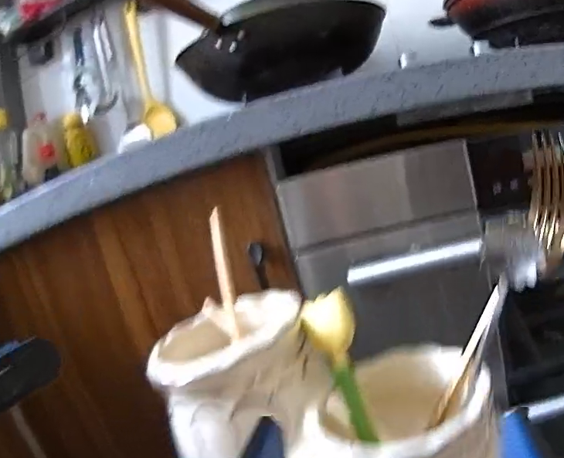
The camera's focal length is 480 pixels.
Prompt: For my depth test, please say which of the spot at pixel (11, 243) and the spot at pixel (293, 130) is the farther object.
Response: The spot at pixel (11, 243).

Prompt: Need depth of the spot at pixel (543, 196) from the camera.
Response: 16.9 cm.

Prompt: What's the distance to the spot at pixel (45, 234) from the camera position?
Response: 54.5 cm.

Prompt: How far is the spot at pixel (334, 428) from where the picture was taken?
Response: 19.3 cm.

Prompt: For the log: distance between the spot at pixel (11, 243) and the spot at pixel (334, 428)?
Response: 50.2 cm.

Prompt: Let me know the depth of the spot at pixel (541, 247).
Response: 16.5 cm.

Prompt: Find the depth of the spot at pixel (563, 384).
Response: 48.8 cm.

